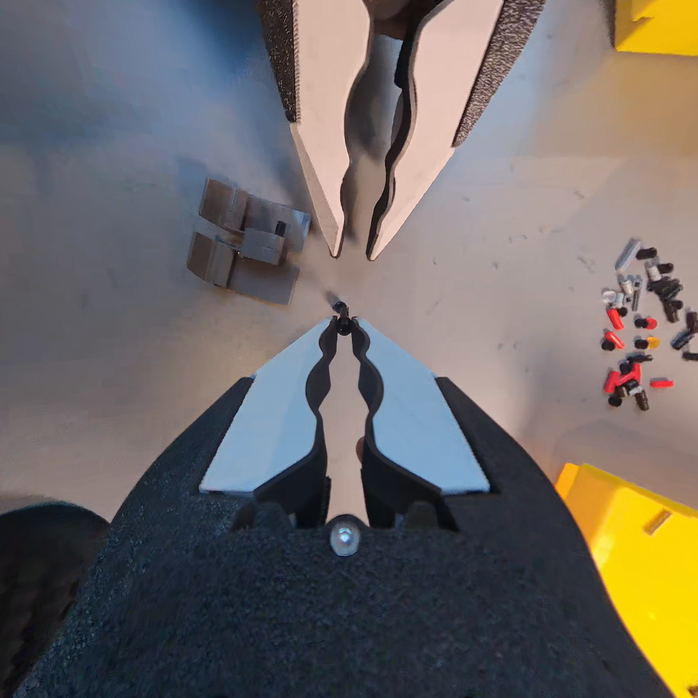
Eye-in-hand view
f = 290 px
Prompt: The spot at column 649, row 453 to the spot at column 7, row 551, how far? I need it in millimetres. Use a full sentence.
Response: The direct distance between the spot at column 649, row 453 and the spot at column 7, row 551 works out to 420 mm.

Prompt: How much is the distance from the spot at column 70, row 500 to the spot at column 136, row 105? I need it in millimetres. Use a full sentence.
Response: Taking depth into account, the spot at column 70, row 500 and the spot at column 136, row 105 are 226 mm apart.

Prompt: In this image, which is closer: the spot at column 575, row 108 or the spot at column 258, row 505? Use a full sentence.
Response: Looking at the spot at column 575, row 108 and the spot at column 258, row 505, what sits nearer the lens is the spot at column 258, row 505.

